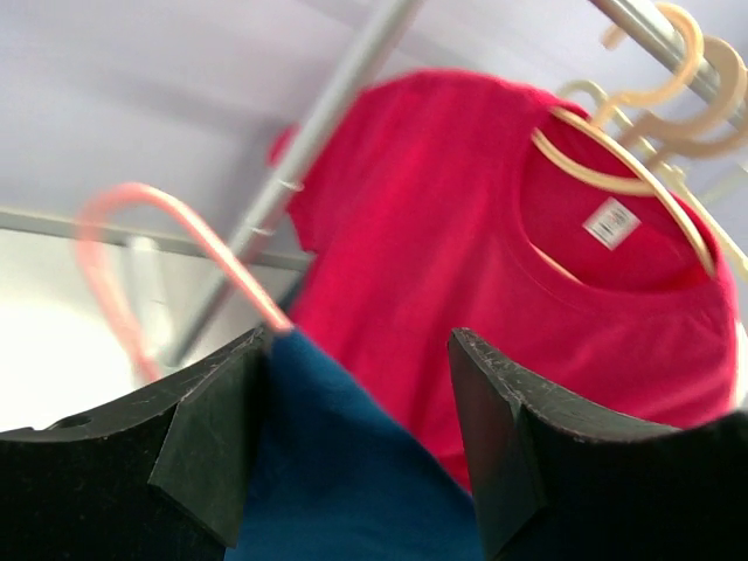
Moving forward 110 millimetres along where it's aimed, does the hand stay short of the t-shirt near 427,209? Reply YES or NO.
YES
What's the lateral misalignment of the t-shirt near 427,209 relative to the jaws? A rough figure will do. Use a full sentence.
The off-center distance of the t-shirt near 427,209 from the gripper centerline is 51 millimetres to the right.
